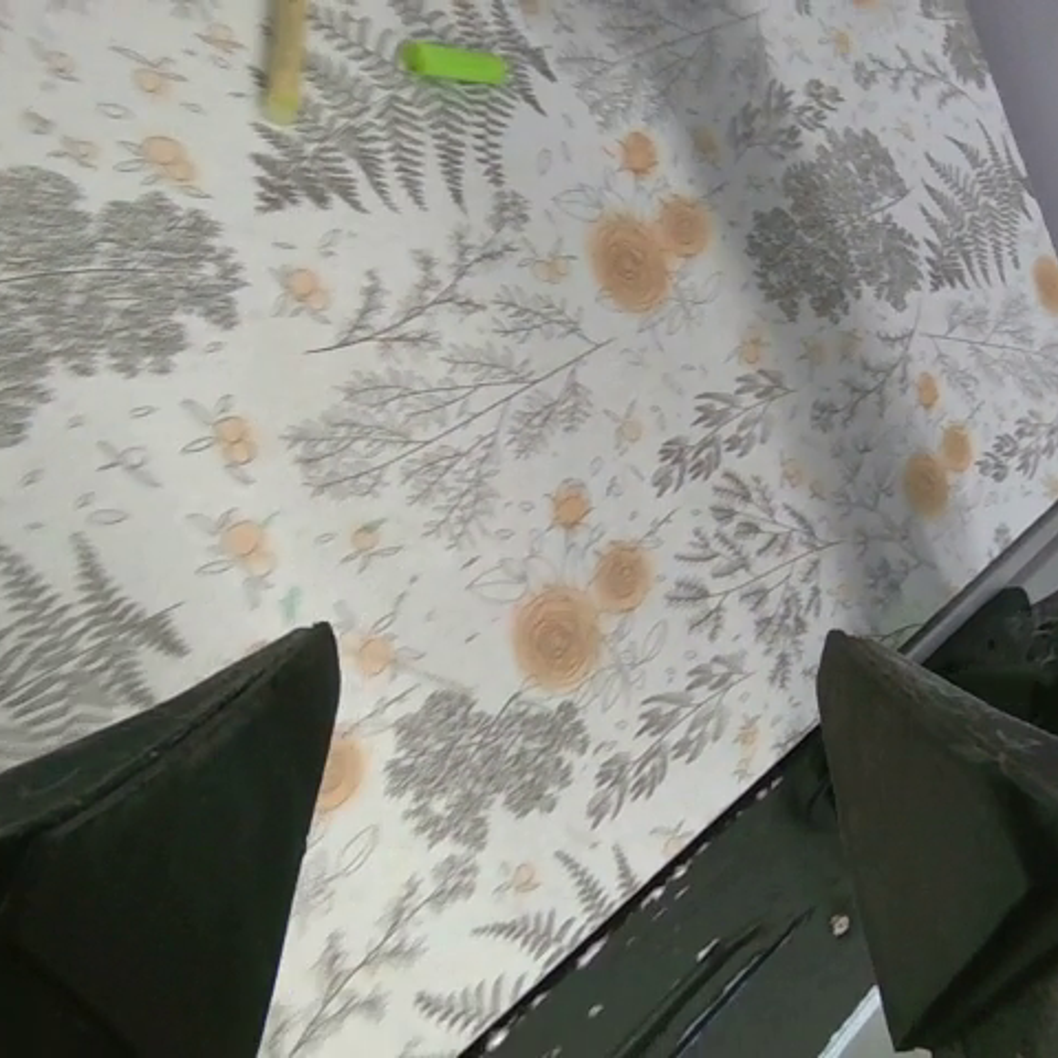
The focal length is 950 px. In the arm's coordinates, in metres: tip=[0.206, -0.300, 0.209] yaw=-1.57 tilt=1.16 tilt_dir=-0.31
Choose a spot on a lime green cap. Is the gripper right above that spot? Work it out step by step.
Lime green cap: at (452, 62)
Where the gripper would land: (238, 688)
Gap right in the picture ≈ 0.061 m
Gap up in the picture ≈ 0.246 m
Picture right, in the arm's axes = (cos(yaw), sin(yaw)) = (cos(-1.57), sin(-1.57)) = (0.001, -1.000)
Picture up, in the arm's axes = (-sin(yaw), cos(yaw)) = (1.000, 0.001)
Move = gap right × picture right + gap up × picture up = 0.061 × (0.001, -1.000) + 0.246 × (1.000, 0.001) = (0.246, -0.061) m
Target = tip + move = (0.206, -0.300) + (0.246, -0.061) = (0.452, -0.361) m
Length of the move = √(0.246² + (-0.061)²) = 0.253 m
Lined up (within 0.02 m)? 0.253 ≥ 0.02, so no
